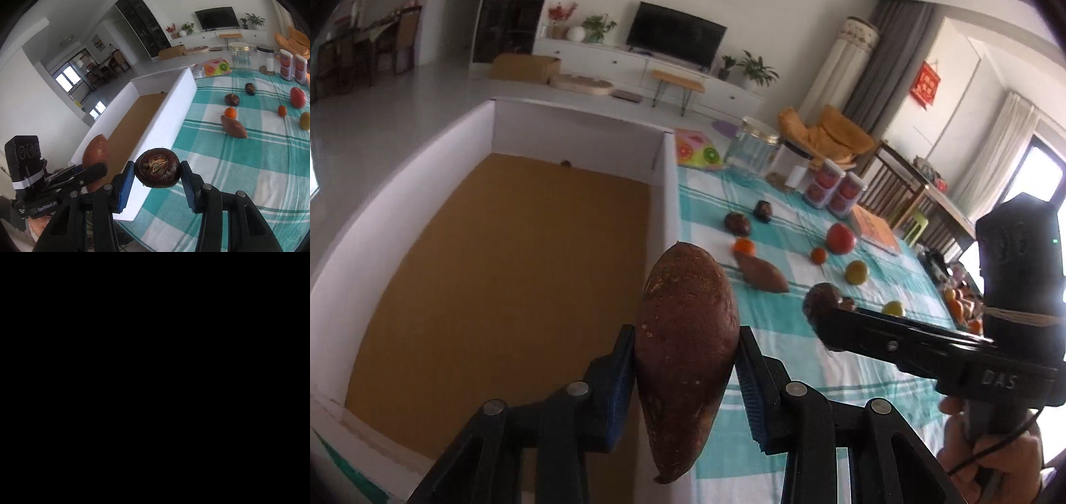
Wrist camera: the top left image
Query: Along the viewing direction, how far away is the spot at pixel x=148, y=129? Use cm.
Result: Approx. 24.6 cm
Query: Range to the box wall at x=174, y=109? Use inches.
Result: Approx. 11.9 in
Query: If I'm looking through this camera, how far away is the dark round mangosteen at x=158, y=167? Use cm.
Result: Approx. 10.4 cm
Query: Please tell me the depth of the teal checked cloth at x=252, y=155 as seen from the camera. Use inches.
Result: Approx. 7.8 in
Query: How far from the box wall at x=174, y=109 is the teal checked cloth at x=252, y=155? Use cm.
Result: Approx. 22.4 cm
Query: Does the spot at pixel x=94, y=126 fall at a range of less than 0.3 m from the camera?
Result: No
